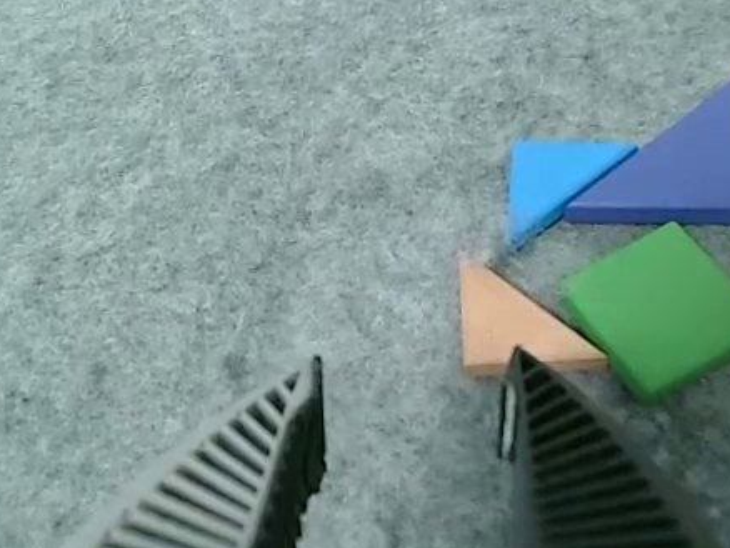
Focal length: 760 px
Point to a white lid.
Not in frame.
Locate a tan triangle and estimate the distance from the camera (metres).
(512,325), 0.18 m
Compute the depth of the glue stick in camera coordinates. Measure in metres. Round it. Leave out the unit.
Glue stick not visible.
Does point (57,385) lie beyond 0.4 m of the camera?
No.
